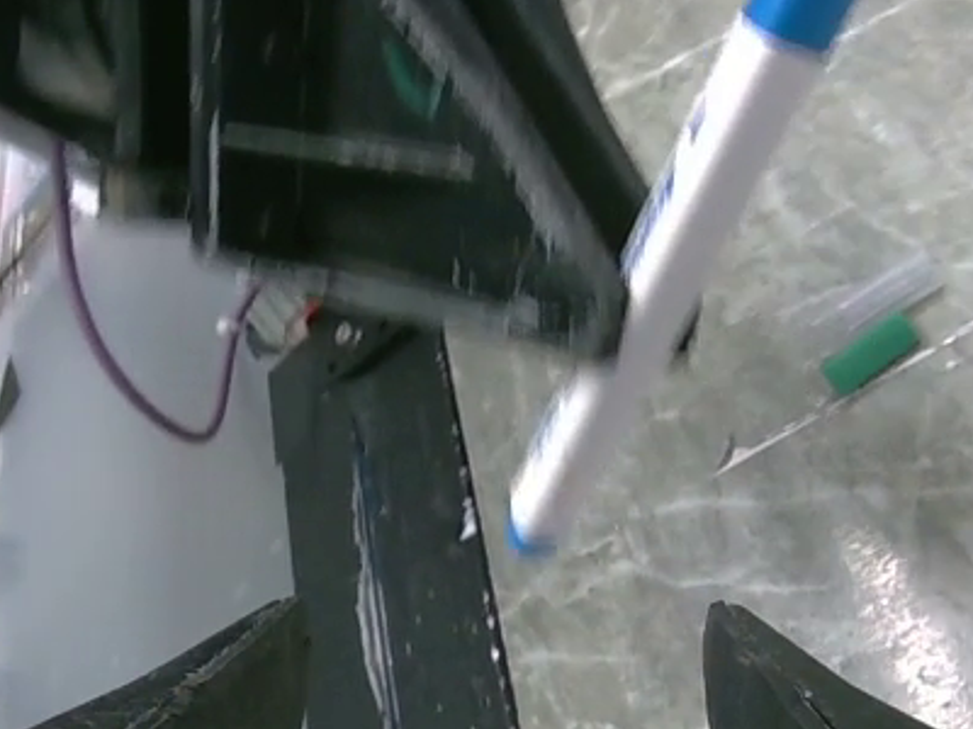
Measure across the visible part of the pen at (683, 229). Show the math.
True span ≈ 1.2 cm
Opposite edges: (642, 209), (719, 247)
Span in pixels = √((719 − 642)² + (247 − 209)²) = 86 px
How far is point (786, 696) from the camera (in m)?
0.103
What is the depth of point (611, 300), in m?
0.140
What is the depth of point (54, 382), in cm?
77.5
